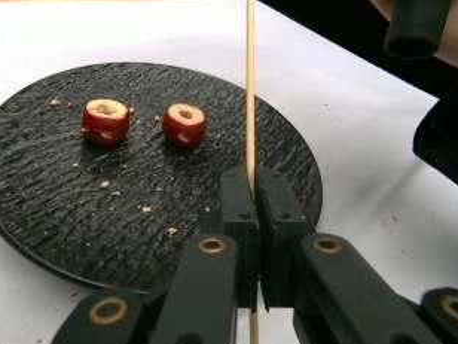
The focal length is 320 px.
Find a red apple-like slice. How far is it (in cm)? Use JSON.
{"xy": [106, 112], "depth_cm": 21.0}
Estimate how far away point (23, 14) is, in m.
0.340
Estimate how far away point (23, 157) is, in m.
0.179
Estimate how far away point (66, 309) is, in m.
0.145
